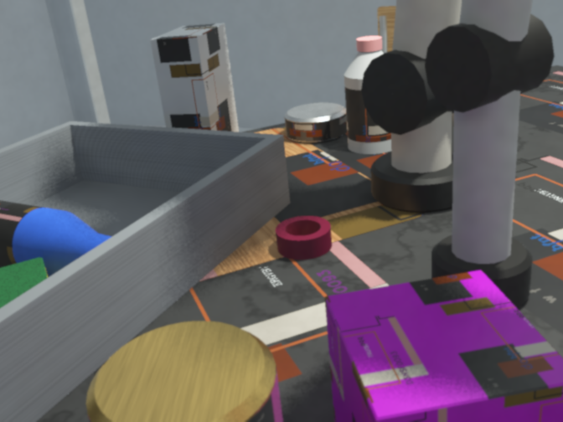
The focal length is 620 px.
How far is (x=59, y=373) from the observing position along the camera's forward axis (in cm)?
39.4

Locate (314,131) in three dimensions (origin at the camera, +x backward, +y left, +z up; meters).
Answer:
(-0.811, -0.043, 0.105)

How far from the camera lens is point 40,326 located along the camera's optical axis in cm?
37.6

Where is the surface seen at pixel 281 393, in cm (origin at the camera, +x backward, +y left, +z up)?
(-38.4, 0.0, -11.4)

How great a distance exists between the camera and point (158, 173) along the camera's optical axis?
70.8 centimetres

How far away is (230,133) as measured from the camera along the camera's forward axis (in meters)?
0.644

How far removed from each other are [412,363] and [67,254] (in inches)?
13.30

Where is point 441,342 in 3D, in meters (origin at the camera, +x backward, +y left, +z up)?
(-0.271, -0.070, -0.057)

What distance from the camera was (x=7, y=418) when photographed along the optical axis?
0.362 meters

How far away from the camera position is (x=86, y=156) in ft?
2.472

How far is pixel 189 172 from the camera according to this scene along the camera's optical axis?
2.244 ft

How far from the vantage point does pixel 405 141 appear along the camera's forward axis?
1.945 feet

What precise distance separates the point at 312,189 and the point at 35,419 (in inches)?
15.08

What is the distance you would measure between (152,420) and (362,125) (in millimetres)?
584

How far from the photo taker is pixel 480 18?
1.207 ft
